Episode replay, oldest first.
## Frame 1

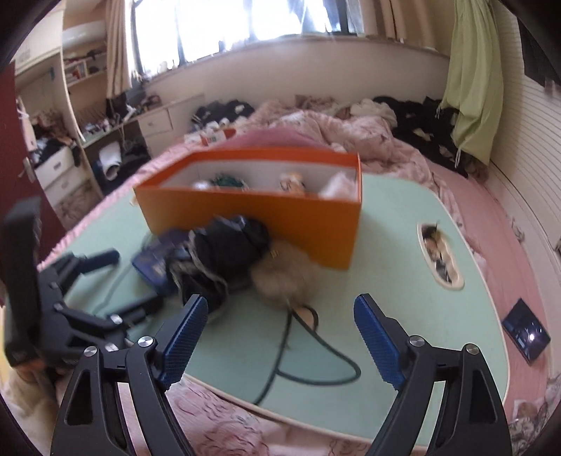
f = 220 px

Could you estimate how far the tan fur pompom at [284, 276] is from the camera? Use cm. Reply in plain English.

The distance between the lens and the tan fur pompom at [284, 276] is 14.6 centimeters.

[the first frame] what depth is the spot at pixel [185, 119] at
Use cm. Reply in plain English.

The distance from the camera to the spot at pixel [185, 119] comes out to 126.9 centimeters.

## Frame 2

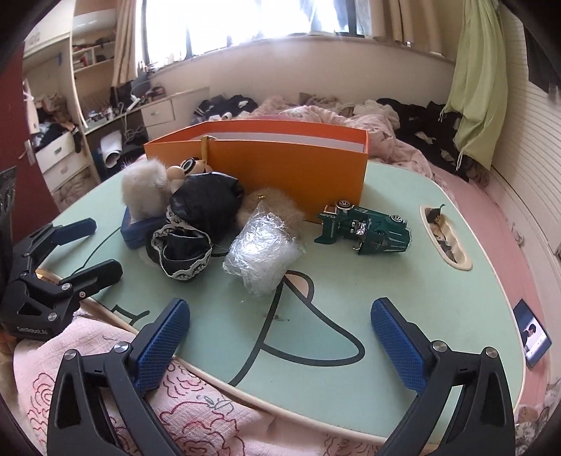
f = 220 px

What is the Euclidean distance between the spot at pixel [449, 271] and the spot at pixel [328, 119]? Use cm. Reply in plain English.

The distance from the spot at pixel [449, 271] to the spot at pixel [328, 119] is 65.4 centimeters.

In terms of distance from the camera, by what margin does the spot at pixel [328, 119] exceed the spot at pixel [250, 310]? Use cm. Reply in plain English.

The range offset of the spot at pixel [328, 119] beyond the spot at pixel [250, 310] is 51.6 centimeters.

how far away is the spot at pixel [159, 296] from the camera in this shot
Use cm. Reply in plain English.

The photo places the spot at pixel [159, 296] at a depth of 12.2 centimeters.

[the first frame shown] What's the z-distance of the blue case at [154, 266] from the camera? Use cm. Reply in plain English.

Along the camera's viewing axis, the blue case at [154, 266] is 16.8 centimeters out.

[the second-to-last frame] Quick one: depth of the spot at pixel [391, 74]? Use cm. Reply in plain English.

The spot at pixel [391, 74] is at a depth of 86.5 centimeters.

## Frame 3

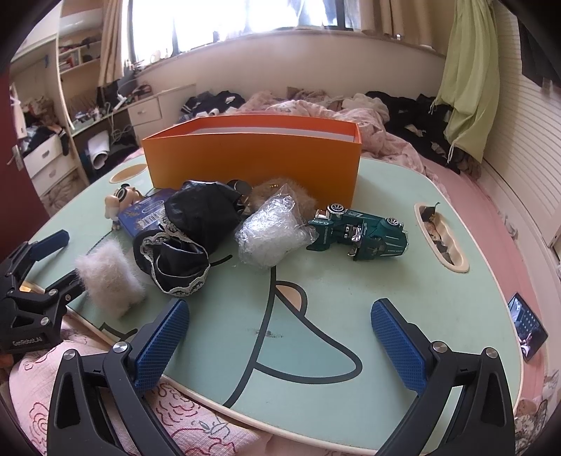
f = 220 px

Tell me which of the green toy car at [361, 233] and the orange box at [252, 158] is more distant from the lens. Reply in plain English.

Of the green toy car at [361, 233] and the orange box at [252, 158], the more remote from the camera is the orange box.

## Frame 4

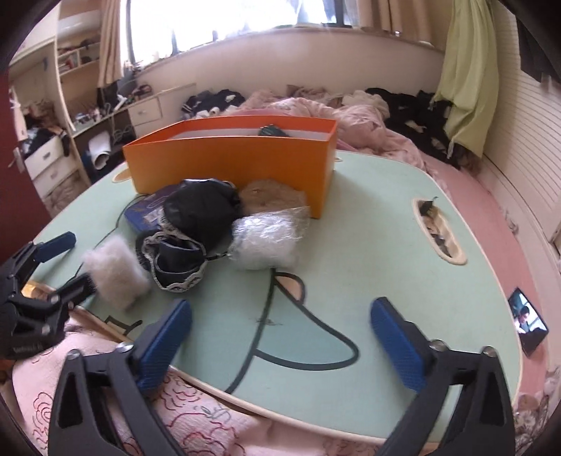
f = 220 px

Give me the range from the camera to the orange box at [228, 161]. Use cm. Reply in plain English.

From the lens, the orange box at [228, 161] is about 17.0 centimeters away.

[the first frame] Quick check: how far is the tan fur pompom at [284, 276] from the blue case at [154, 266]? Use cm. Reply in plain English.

The Euclidean distance from the tan fur pompom at [284, 276] to the blue case at [154, 266] measures 11.7 centimeters.

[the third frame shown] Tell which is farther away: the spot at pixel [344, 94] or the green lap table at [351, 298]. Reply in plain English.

Of the spot at pixel [344, 94] and the green lap table at [351, 298], the more remote from the camera is the spot at pixel [344, 94].

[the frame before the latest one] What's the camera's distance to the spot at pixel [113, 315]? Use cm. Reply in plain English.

The spot at pixel [113, 315] appears at a camera distance of 9.4 centimeters.

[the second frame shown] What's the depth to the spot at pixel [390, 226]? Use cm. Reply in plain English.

The spot at pixel [390, 226] sits 13.7 centimeters from the camera.

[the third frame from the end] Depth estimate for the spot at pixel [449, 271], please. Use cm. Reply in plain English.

The estimated depth of the spot at pixel [449, 271] from the camera is 13.5 centimeters.

